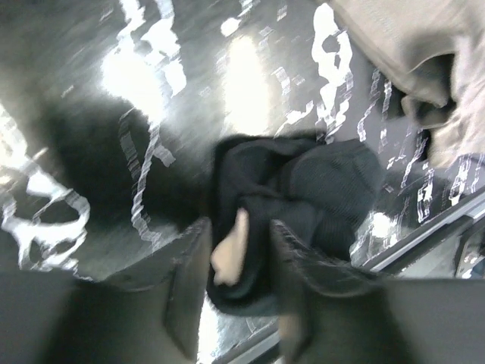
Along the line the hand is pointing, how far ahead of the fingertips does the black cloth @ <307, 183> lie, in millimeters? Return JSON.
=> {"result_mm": 23}
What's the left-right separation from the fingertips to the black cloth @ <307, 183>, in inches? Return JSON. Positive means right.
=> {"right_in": 1.4}
